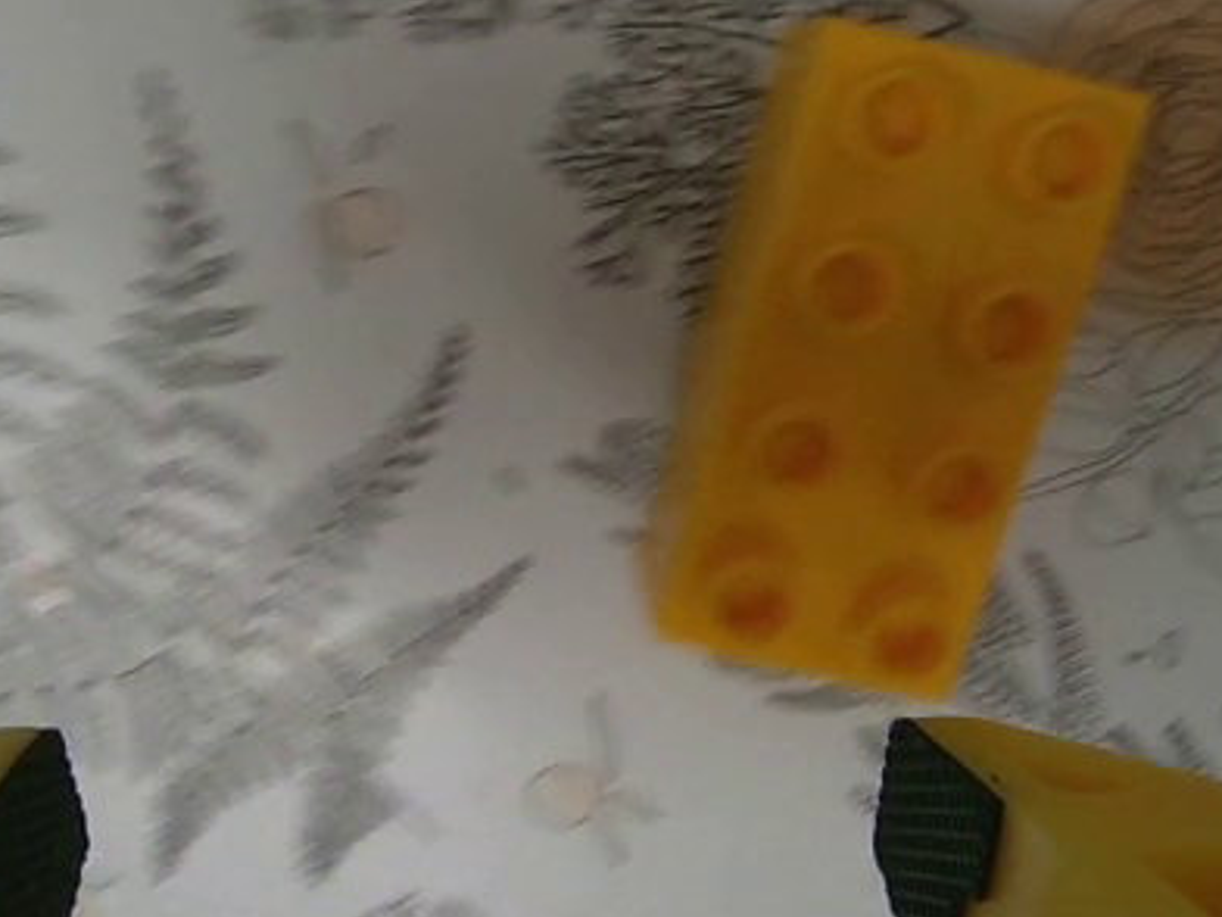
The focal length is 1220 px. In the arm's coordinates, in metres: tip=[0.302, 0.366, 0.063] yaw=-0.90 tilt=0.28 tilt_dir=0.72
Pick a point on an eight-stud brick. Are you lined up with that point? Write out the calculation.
Eight-stud brick: pixel (893, 388)
Spot straight below the gripper: (482, 557)
Offset right in the picture ≈ 0.040 m
Offset up in the picture ≈ 0.025 m
Picture right, in the arm's axes = (cos(yaw), sin(yaw)) = (cos(-0.90), sin(-0.90)) = (0.622, -0.783)
Picture up, in the arm's axes = (-sin(yaw), cos(yaw)) = (0.783, 0.622)
Move = offset right * picture right + offset up * picture up = 0.040 * (0.622, -0.783) + 0.025 * (0.783, 0.622) = (0.044, -0.016) m
Target = tip + move = (0.302, 0.366) + (0.044, -0.016) = (0.346, 0.350) m
Length of the move = sqrt(0.044^2 + (-0.016)^2) = 0.047 m
Lined up (within 0.02 m)? 0.047 >= 0.02, so no
